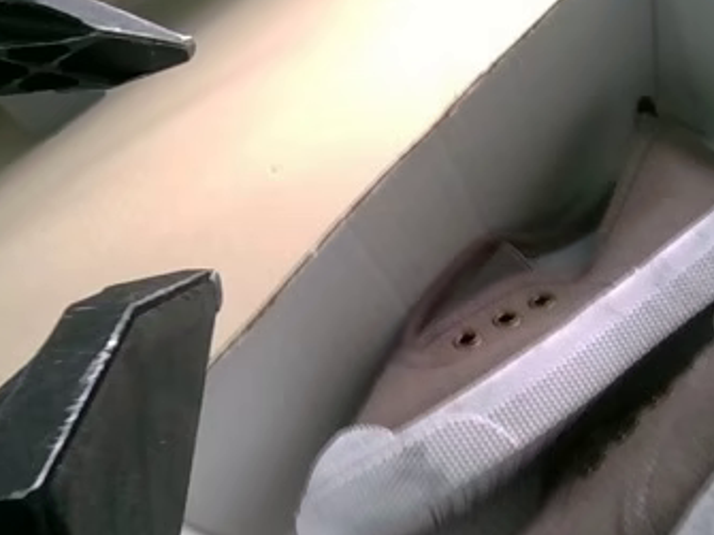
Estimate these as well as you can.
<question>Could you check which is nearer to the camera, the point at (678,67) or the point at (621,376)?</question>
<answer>The point at (621,376) sits closer.</answer>
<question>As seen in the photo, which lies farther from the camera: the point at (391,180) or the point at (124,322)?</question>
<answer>It's the point at (391,180).</answer>
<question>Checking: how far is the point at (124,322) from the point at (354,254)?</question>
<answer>Around 16.7 cm, point to point.</answer>
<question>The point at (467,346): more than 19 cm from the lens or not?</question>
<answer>yes</answer>
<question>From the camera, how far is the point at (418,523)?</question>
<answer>Maybe 20.4 cm.</answer>
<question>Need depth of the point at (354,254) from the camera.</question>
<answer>Approximately 24.2 cm.</answer>
